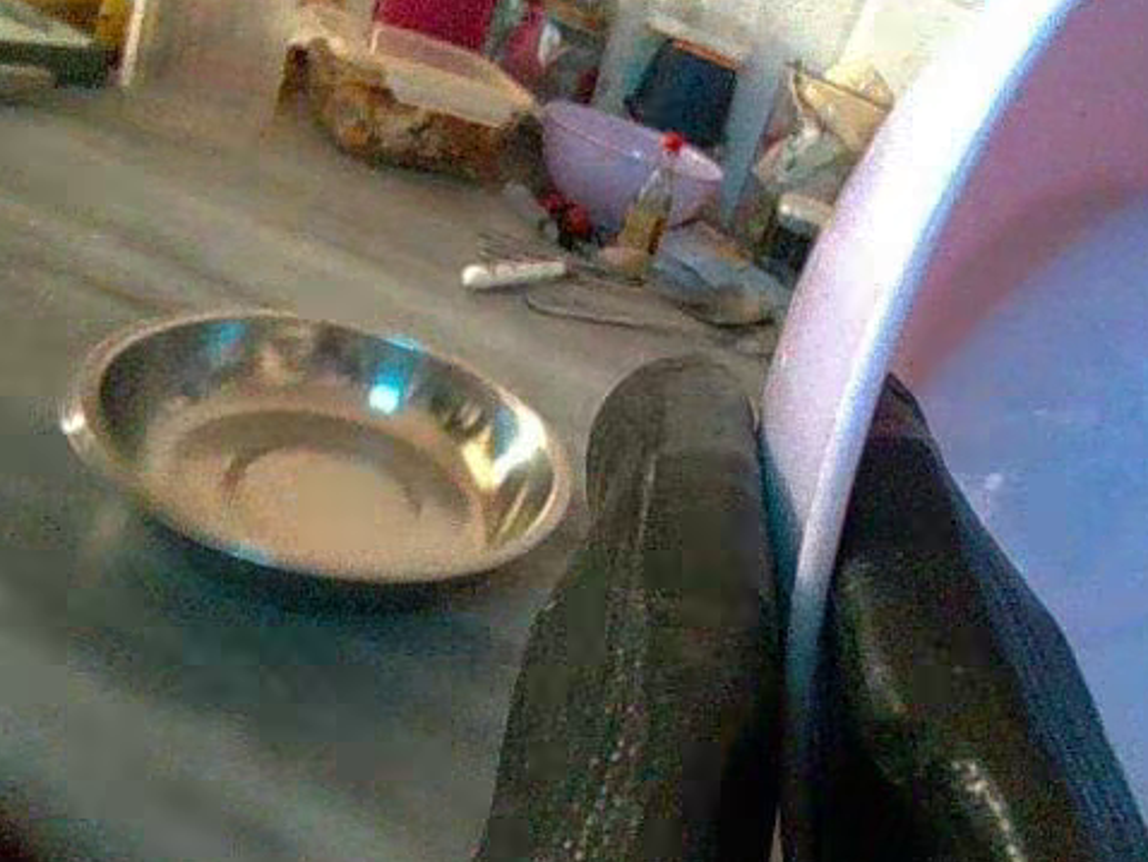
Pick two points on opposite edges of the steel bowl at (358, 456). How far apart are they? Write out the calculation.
Physical span ~ 14.4 cm
Endpoints: (70, 399), (569, 499)
Apparent span = sqrt((569 - 70)**2 + (499 - 399)**2) = 509 px
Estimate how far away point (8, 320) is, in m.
0.334
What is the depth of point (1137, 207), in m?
0.122
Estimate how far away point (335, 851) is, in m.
0.207
